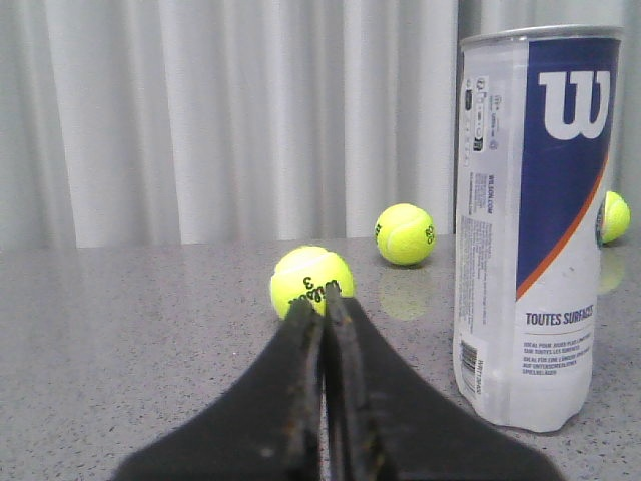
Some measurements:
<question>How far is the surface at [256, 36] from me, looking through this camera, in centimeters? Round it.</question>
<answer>63 centimeters</answer>
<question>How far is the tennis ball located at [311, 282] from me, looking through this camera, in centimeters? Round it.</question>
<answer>37 centimeters</answer>
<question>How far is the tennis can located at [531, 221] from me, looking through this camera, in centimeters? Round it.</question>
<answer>24 centimeters</answer>
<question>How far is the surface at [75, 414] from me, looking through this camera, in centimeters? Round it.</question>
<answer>30 centimeters</answer>
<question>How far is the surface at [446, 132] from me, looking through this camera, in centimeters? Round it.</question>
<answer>65 centimeters</answer>
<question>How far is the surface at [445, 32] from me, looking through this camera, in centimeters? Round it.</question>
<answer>61 centimeters</answer>
